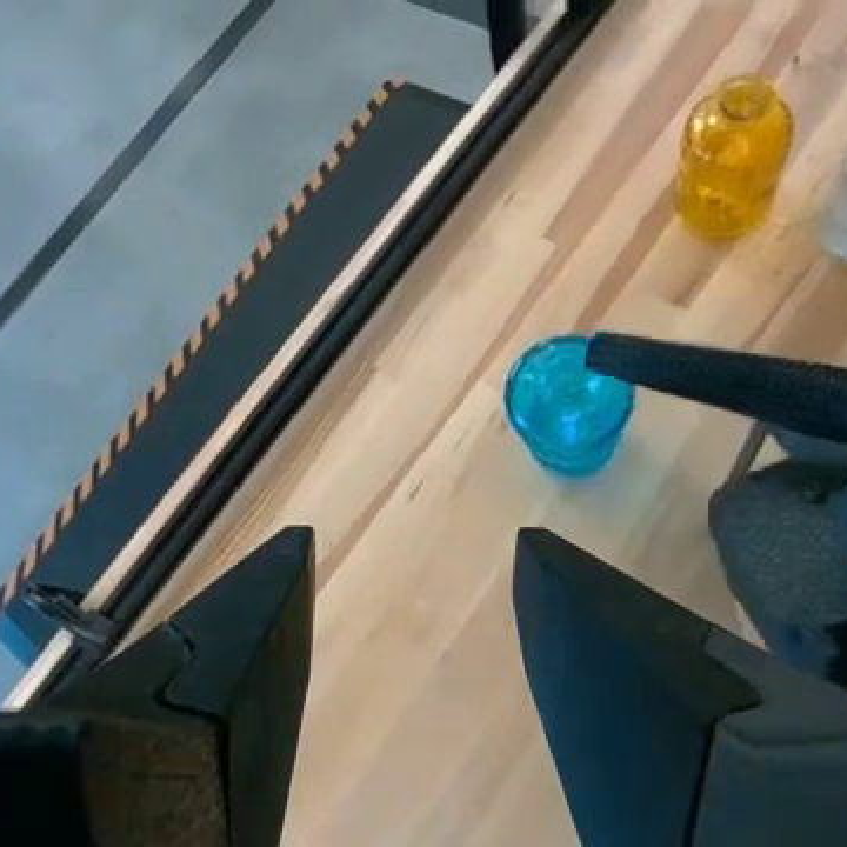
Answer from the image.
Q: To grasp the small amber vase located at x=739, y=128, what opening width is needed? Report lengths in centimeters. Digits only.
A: 6.0
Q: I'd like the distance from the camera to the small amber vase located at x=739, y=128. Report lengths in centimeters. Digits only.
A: 43.7
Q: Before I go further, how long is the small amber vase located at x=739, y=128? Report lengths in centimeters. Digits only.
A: 10.2
